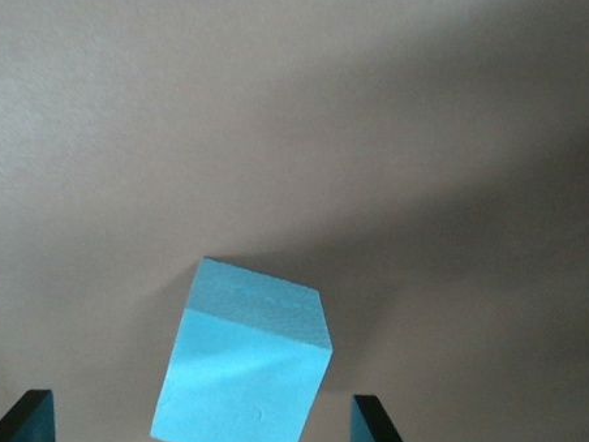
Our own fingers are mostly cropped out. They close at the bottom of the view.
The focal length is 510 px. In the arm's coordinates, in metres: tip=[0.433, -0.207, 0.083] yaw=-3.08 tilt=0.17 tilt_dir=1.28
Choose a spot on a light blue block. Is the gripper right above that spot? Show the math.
Light blue block: pixel (252, 351)
Spot straight below the gripper: (212, 369)
Error right in the image ≈ 0.016 m
Error up in the image ≈ 0.008 m
Image right, in the arm's axes = (cos(yaw), sin(yaw)) = (cos(-3.08), sin(-3.08)) = (-0.998, -0.062)
Image up, in the arm's axes = (-sin(yaw), cos(yaw)) = (0.062, -0.998)
Move = error right × image right + error up × image up = 0.016 × (-0.998, -0.062) + 0.008 × (0.062, -0.998) = (-0.015, -0.009) m
Target = tip + move = (0.433, -0.207) + (-0.015, -0.009) = (0.418, -0.216) m
Distance to move = √((-0.015)² + (-0.009)²) = 0.017 m
Lined up (within 0.02 m)? 0.017 < 0.02, so yes
